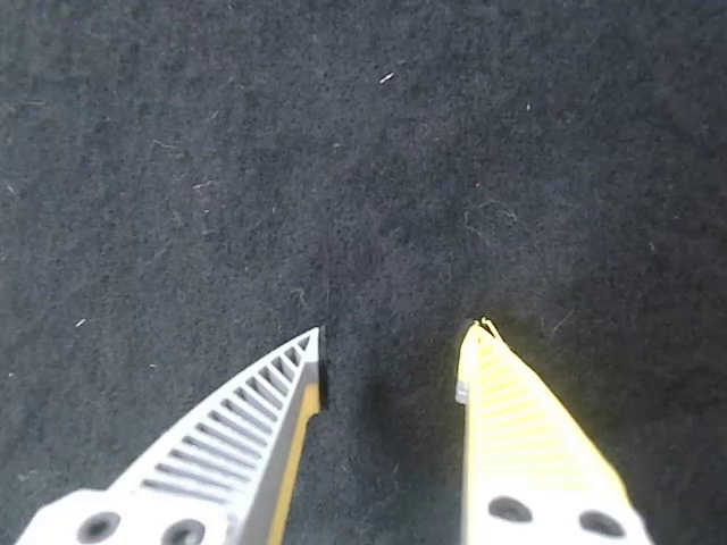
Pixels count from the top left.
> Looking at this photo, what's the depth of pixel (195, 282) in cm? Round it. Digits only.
15
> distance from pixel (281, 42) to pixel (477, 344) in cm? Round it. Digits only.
11
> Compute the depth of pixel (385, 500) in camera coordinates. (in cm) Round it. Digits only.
13
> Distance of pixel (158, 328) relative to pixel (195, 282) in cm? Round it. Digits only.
2
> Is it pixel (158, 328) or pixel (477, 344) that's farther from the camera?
pixel (158, 328)
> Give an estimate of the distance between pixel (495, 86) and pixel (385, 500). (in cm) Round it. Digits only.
11
